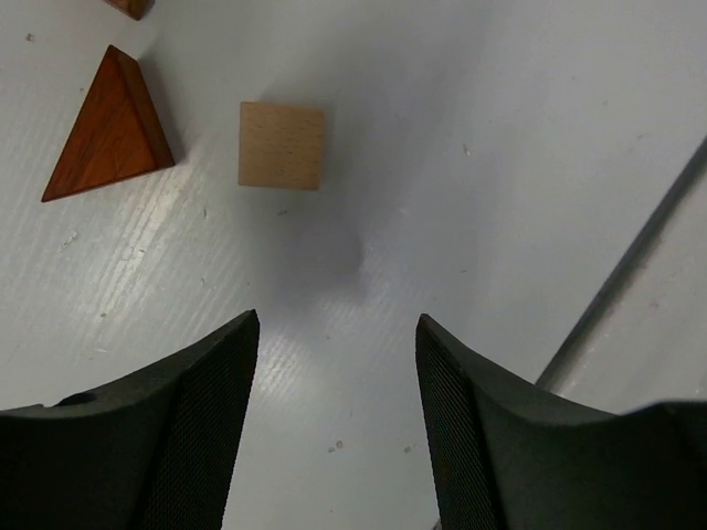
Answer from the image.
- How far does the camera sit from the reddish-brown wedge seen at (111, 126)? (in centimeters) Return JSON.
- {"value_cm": 14.5}
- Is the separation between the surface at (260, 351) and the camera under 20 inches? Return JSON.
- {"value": true}
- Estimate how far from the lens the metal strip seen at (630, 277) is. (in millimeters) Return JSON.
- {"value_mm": 231}
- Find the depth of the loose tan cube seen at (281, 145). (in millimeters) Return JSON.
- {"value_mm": 155}
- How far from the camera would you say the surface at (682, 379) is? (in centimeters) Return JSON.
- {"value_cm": 25.6}
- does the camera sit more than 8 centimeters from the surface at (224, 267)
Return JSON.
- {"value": true}
